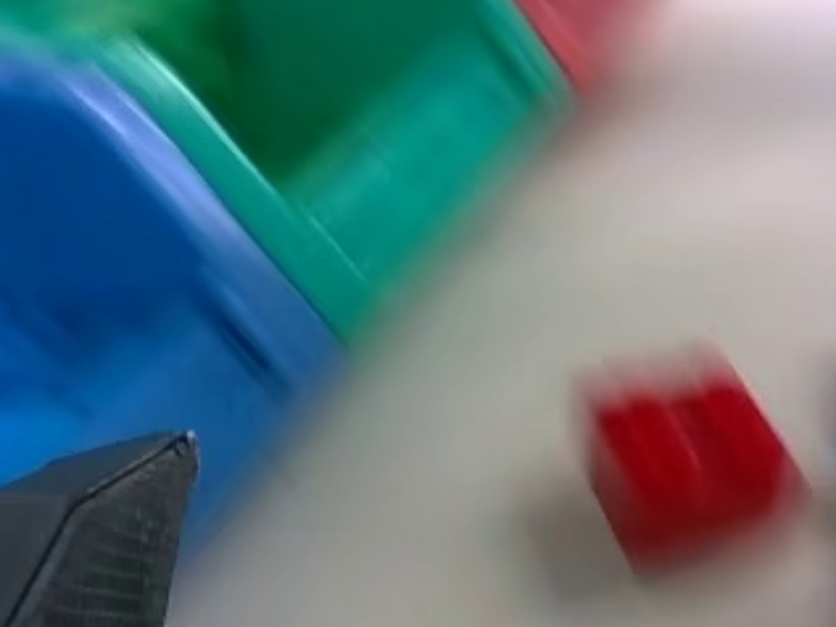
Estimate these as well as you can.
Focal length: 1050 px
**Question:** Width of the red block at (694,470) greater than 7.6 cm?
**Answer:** No

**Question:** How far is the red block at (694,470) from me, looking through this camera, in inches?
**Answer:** 7.8 in

